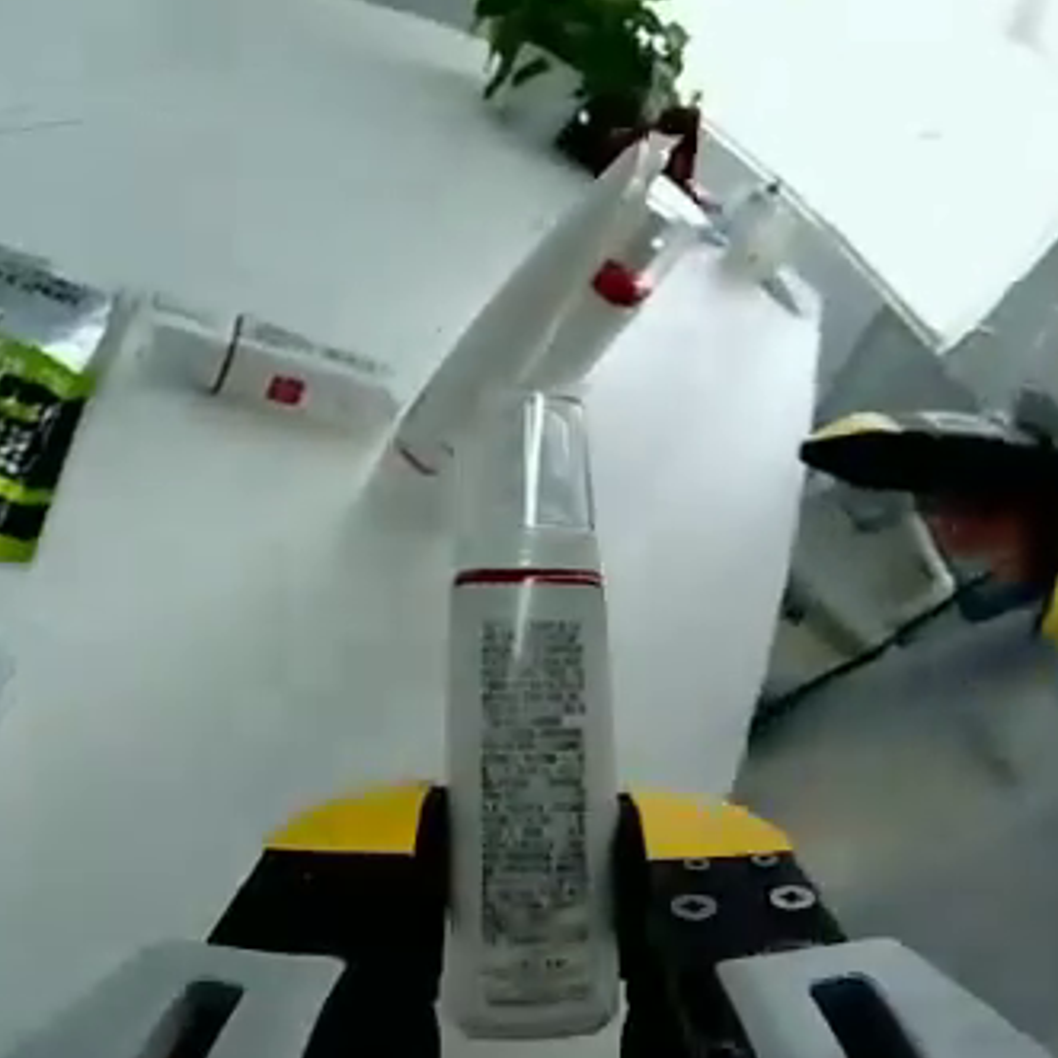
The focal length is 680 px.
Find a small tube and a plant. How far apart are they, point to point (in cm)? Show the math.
Small tube: at (532, 973), depth ≈ 8.2 cm
Plant: at (602, 23), depth ≈ 79.6 cm
Offset in the image plane ≈ 73.9 cm
Depth offset = 79.6 - 8.2 = 71.4 cm
Distance = √(offset in the image plane² + depth offset²) = √(73.9² + 71.4²) = 102.8 cm
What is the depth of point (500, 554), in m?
0.116
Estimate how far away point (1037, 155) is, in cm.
160.4
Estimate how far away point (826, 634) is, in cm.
136.5
